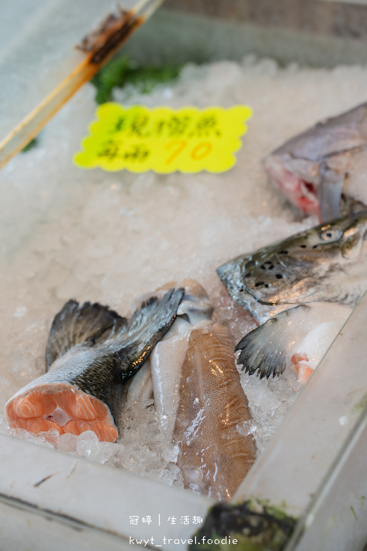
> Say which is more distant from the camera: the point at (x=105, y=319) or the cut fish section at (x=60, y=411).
The point at (x=105, y=319)
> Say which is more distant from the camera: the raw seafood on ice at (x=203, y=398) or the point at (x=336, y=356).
The raw seafood on ice at (x=203, y=398)
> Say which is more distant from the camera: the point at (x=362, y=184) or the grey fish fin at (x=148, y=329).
The point at (x=362, y=184)
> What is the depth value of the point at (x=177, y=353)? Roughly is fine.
About 25 in
